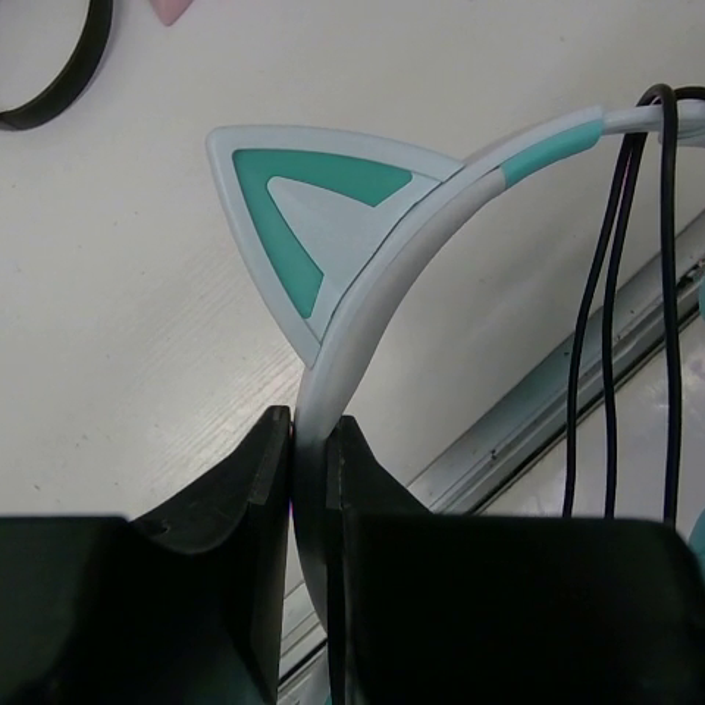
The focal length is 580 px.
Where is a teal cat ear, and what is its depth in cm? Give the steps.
Location: (313, 199)
Opposite edges: (213, 133), (372, 254)
Span in pixels = sqrt((372 - 213)**2 + (254 - 133)**2) = 200 px
Actual span ~ 4.0 cm
Distance = focal length * actual span / span in pixels = 580 * 4.0 / 200 = 11.6 cm
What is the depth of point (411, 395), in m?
0.370
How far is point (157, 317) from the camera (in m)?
0.389
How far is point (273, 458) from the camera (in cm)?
10.7
